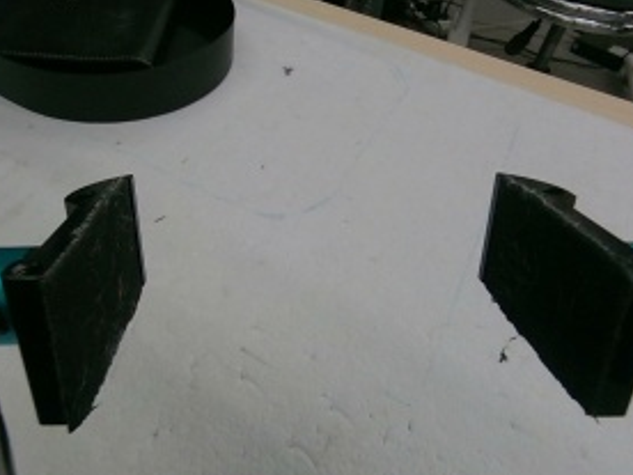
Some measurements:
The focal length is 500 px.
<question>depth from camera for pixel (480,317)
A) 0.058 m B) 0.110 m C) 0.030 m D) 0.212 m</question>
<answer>D</answer>
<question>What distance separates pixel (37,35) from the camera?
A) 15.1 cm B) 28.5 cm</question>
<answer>B</answer>
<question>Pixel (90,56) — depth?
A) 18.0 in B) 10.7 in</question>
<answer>B</answer>
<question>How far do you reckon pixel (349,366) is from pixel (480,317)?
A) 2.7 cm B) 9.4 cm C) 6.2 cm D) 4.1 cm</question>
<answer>C</answer>
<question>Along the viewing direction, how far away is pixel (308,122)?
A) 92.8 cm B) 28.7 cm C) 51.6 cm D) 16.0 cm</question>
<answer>B</answer>
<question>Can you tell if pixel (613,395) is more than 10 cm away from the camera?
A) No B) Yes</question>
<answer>A</answer>
